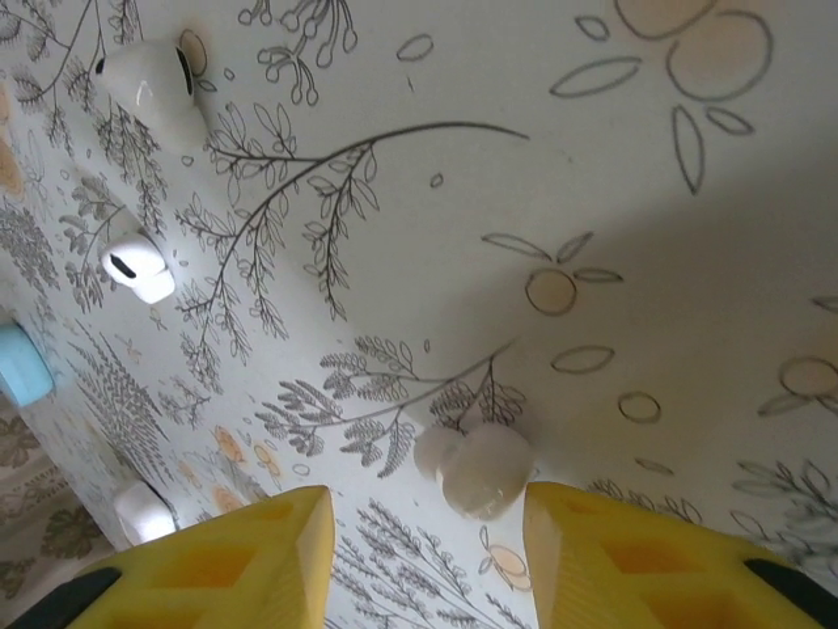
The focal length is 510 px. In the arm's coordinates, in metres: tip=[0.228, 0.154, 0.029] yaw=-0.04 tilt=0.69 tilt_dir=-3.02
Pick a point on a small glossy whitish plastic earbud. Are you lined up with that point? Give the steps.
Small glossy whitish plastic earbud: at (474, 469)
Going straight down, the gripper lands at: (450, 486)
Offset right in the picture ~ 0.004 m
Offset up in the picture ~ 0.005 m
Picture right, in the arm's axes = (cos(yaw), sin(yaw)) = (cos(-0.04), sin(-0.04)) = (0.999, -0.040)
Picture up, in the arm's axes = (-sin(yaw), cos(yaw)) = (0.040, 0.999)
Move = offset right * picture right + offset up * picture up = 0.004 * (0.999, -0.040) + 0.005 * (0.040, 0.999) = (0.004, 0.005) m
Goal = tip + move = (0.228, 0.154) + (0.004, 0.005) = (0.232, 0.159) m
Length of the move = sqrt(0.004**2 + 0.005**2) = 0.006 m
Lined up (within 0.02 m)? 0.006 < 0.02, so yes
